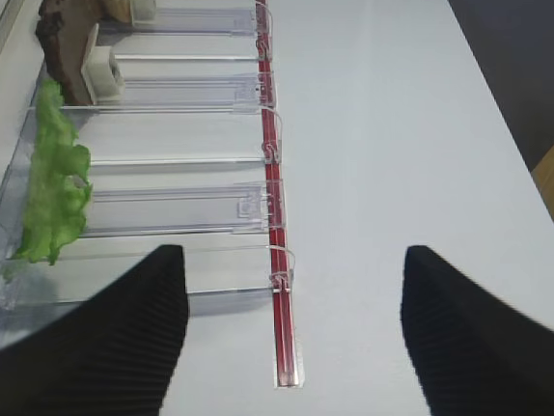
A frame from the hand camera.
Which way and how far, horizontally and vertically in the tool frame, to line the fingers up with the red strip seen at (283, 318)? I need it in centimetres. left: 1cm, down: 12cm
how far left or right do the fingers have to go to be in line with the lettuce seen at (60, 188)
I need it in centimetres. left: 12cm
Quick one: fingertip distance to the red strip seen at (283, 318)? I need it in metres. ~0.18m
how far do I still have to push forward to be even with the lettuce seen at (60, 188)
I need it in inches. ~5in
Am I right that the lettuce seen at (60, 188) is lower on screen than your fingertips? no
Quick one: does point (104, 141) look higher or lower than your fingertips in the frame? higher
